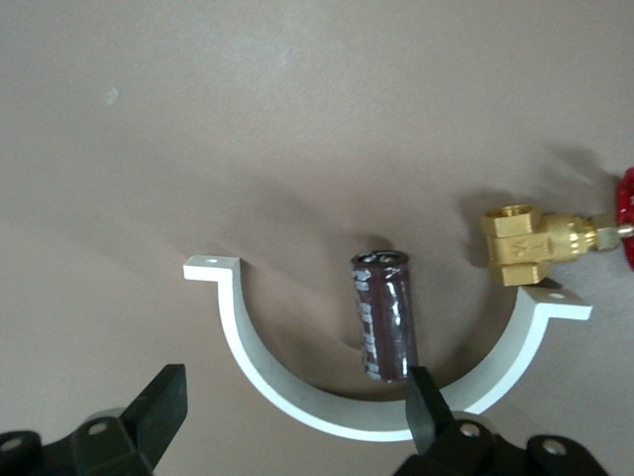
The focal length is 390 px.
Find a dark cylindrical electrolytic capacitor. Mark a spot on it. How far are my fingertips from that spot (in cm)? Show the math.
Where the fingertips would meet: at (296, 387), depth: about 16.4 cm
Dark cylindrical electrolytic capacitor: at (379, 272), depth: about 18.2 cm
Forward = object depth - fingertip depth = 18.2 - 16.4 = 1.8 cm
Right of the fingertips: about 3.9 cm
Down from the fingertips: about -4.8 cm
Straight-line distance = sqrt(forward^2 + right^2 + down^2) = sqrt(1.8^2 + 3.9^2 + (-4.8)^2) = 6.4 cm
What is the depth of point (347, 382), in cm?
22.7
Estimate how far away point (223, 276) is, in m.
0.194
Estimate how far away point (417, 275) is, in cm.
20.7
